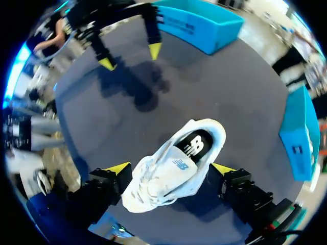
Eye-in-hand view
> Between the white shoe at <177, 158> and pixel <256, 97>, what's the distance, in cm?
Straight-line distance, the white shoe at <177, 158> to pixel <256, 97>: 35.3 cm.
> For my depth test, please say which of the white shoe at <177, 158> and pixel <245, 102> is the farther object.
From the camera's viewpoint, the farther of the white shoe at <177, 158> and pixel <245, 102> is pixel <245, 102>.
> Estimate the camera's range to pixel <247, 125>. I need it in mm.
The camera sees pixel <247, 125> at a depth of 270 mm.
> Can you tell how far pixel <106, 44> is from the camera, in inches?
Pixel <106, 44> has a depth from the camera of 14.0 in.
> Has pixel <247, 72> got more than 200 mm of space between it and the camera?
yes
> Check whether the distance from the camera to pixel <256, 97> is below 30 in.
yes
